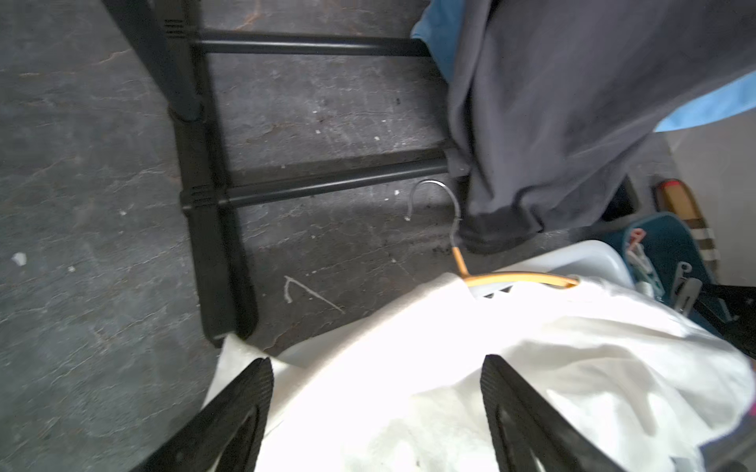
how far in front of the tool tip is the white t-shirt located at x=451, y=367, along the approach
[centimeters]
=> 6.9cm.
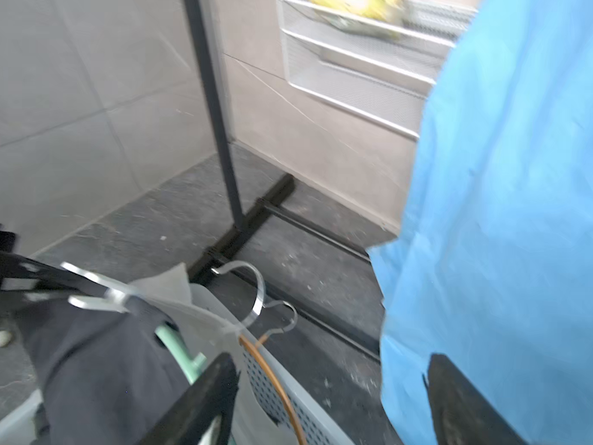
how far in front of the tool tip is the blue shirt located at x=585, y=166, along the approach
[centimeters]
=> 17.9cm.
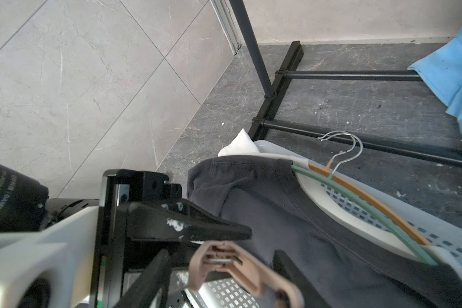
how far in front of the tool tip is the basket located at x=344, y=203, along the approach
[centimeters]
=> 13.0cm.
